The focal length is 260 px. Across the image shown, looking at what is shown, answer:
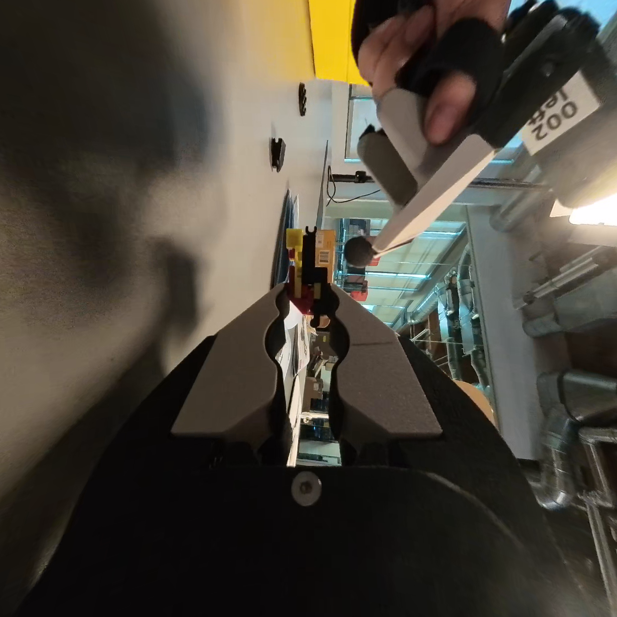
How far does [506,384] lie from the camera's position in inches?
101.66

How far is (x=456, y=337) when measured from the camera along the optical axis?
4.320 metres

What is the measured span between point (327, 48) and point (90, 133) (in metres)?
0.454

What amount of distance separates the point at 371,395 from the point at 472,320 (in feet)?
13.659

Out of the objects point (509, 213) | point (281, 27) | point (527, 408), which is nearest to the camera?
point (281, 27)

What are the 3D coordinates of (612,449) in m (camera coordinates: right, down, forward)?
(2.370, 1.094, 2.015)

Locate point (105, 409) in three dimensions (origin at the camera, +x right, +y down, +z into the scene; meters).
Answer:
(-0.059, 0.029, 0.075)

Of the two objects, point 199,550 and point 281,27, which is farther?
point 281,27

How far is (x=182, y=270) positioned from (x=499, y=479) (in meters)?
0.118

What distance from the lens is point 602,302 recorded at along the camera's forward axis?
1934 millimetres

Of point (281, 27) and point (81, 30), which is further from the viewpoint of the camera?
point (281, 27)

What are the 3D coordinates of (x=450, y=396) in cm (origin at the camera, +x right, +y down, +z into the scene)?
(4.0, 2.5, 7.2)

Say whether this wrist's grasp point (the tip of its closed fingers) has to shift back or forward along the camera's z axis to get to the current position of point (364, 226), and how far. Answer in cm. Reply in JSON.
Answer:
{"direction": "forward", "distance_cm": 377.2}

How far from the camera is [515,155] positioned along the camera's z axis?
3114 mm

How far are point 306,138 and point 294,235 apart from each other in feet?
1.081

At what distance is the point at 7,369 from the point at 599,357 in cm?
362.7

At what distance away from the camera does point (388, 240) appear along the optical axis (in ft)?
0.410

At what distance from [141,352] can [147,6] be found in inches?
4.21

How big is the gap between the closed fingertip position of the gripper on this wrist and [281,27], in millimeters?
228

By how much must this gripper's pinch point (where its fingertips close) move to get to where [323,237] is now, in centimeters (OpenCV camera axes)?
(3.1, -13.3, 38.4)

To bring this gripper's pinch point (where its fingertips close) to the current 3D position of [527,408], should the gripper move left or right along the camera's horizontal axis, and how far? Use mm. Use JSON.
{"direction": "right", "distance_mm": 2094}

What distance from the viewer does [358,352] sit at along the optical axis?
87 millimetres

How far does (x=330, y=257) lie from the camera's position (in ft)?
1.758

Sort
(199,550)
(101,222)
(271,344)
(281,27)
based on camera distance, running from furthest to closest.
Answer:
(281,27) > (271,344) > (101,222) > (199,550)

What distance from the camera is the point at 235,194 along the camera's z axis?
0.151 m

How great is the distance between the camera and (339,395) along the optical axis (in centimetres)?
7.3
